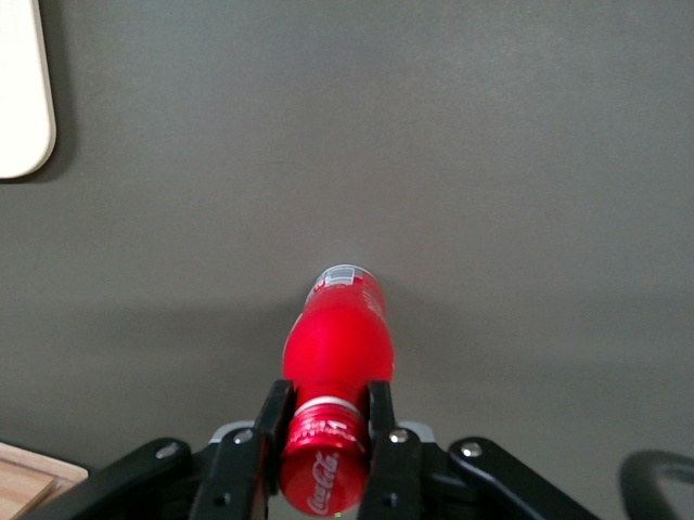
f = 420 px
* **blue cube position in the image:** not found
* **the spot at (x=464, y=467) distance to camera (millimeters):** 97
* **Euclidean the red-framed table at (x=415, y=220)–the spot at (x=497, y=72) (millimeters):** not found
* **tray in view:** yes
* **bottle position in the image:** (x=338, y=341)
